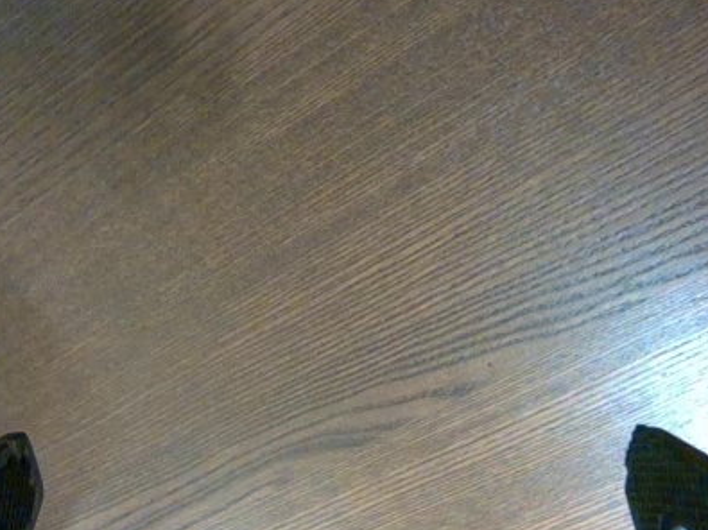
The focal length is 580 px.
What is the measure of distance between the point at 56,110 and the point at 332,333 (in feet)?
0.511

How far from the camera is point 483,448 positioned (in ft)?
0.849

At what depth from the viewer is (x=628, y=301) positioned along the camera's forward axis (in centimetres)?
24.1

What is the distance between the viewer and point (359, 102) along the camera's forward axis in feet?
0.767

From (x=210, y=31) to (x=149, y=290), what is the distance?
0.380 ft

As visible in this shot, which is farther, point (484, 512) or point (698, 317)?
point (484, 512)

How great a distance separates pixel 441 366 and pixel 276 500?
102 millimetres

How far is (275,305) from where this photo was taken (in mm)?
254

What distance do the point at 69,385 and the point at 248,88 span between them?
0.540 ft

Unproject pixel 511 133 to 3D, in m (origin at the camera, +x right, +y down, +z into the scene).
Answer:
(0.062, -0.052, 0.231)

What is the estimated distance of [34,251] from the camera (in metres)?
0.259

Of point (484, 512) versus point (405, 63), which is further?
point (484, 512)

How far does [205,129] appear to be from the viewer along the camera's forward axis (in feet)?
0.791

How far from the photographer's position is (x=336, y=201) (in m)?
0.243

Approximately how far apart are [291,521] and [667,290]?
0.635 feet

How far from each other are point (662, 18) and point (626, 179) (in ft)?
0.197

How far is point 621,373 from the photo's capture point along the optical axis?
24.7 cm

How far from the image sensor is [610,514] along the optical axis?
260 mm

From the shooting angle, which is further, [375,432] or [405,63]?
[375,432]

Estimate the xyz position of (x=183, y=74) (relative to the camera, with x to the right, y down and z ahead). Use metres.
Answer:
(-0.071, -0.080, 0.237)

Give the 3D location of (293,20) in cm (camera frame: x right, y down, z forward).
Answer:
(-2.5, -9.8, 22.9)
